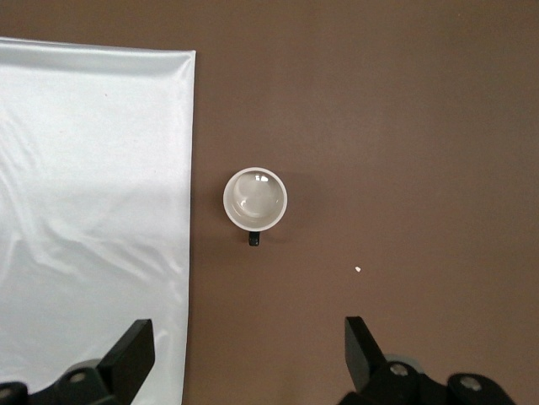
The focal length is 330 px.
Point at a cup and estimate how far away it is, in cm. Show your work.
Position in the image: (255, 198)
Opposite edges: (233, 222), (278, 178)
Size in pixels = √((278 - 233)² + (222 - 178)²) = 63 px
True size ≈ 10.6 cm
Distance from the camera = focal length × true size / size in pixels = 330 × 10.6 / 63 = 55.5 cm
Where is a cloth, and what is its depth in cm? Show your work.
Position in the image: (96, 118)
Opposite edges: (88, 359), (97, 47)
Size in pixels = √((97 - 88)² + (359 - 47)²) = 312 px
True size ≈ 55.7 cm
Distance from the camera = focal length × true size / size in pixels = 330 × 55.7 / 312 = 58.9 cm
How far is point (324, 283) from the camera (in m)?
0.587
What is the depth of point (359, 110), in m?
0.548
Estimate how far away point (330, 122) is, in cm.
55.1
